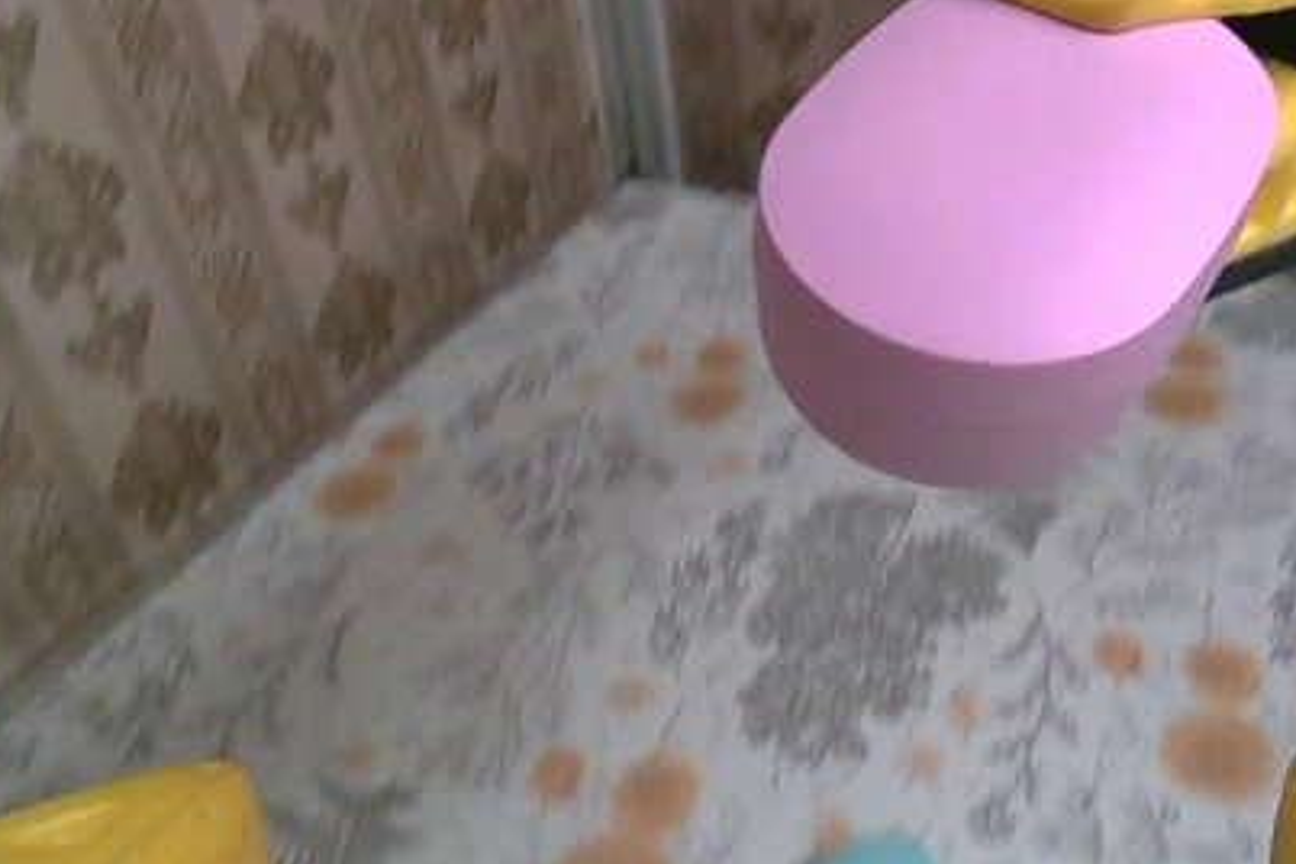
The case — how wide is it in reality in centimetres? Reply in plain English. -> It measures about 4.0 cm.
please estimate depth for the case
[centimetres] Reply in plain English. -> The case sits about 10.5 cm away.
